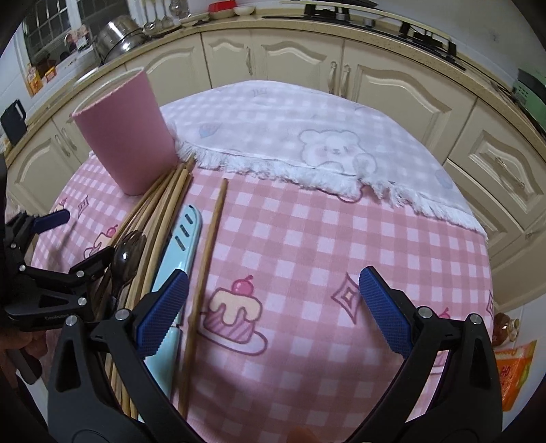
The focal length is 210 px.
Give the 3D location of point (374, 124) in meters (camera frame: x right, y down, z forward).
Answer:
(0.124, -0.108, 0.228)

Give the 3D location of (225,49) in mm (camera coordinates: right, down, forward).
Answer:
(-235, -765, 773)

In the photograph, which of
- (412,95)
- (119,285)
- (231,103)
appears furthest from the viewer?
(412,95)

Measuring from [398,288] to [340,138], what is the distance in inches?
6.37

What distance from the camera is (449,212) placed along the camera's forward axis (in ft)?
0.498

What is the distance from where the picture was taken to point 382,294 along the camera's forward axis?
3.24 inches

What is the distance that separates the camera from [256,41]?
2.091 ft

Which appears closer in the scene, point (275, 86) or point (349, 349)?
point (349, 349)

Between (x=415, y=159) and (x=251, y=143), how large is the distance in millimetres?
183

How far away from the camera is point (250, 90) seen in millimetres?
288

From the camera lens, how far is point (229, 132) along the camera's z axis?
0.224m

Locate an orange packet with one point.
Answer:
[515, 371]

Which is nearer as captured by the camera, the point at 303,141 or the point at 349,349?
the point at 349,349

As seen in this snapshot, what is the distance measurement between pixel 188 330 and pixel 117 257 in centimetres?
8.4

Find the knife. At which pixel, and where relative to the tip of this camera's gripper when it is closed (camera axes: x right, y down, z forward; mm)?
[177, 252], offset (-75, -4, 16)

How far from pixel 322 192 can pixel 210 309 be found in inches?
5.03

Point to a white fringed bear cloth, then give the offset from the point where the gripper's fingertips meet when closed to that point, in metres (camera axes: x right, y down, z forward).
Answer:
(307,136), offset (0.034, -0.115, 0.086)

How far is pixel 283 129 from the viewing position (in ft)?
0.735

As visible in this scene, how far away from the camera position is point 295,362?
0.104 meters

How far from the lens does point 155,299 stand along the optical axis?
3.01 inches
